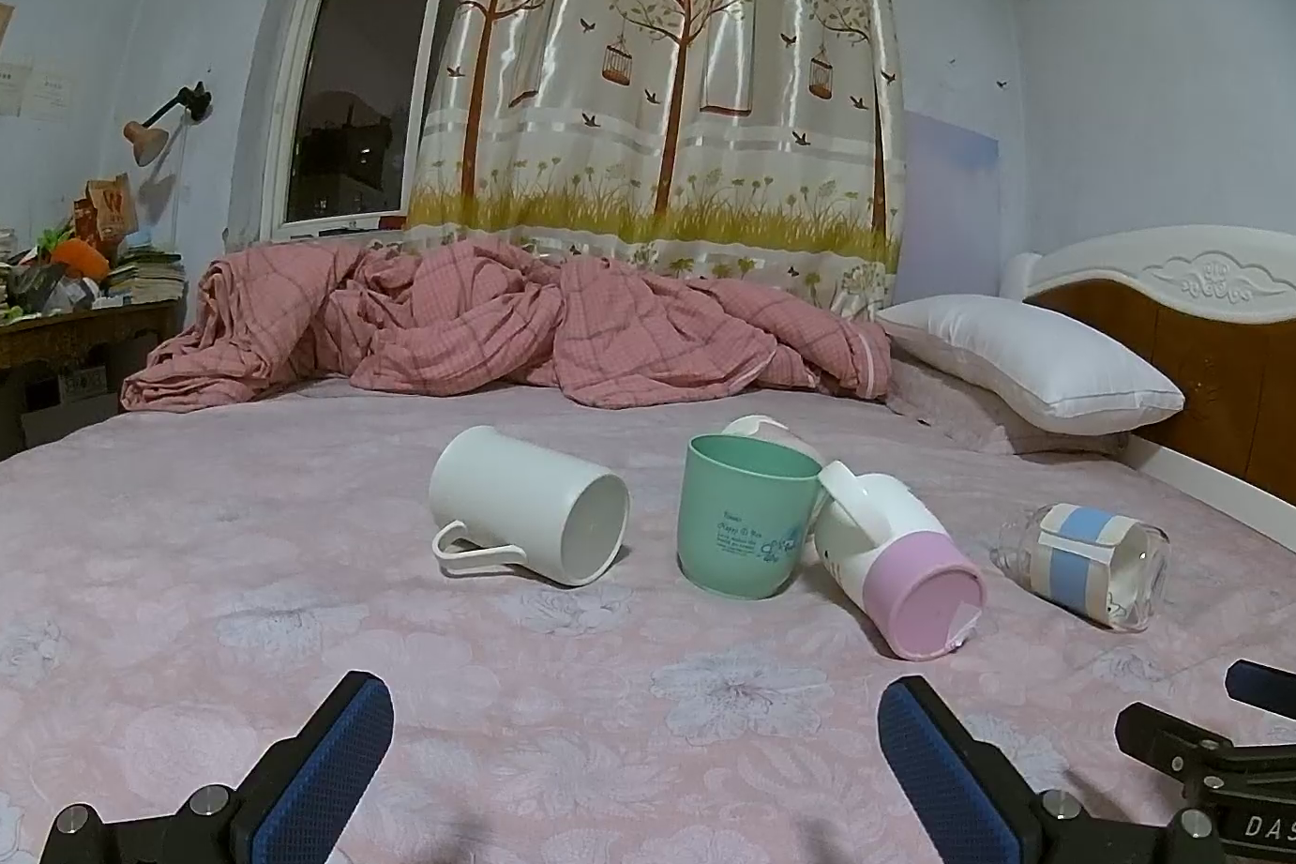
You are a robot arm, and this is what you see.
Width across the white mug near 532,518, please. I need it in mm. 77 mm.
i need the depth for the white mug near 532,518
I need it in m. 0.327 m.
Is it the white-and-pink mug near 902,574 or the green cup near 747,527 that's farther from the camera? The green cup.
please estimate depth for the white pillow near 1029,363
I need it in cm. 74.4 cm.
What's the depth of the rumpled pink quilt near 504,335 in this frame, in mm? 956 mm.
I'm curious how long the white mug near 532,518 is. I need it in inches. 5.2 in.
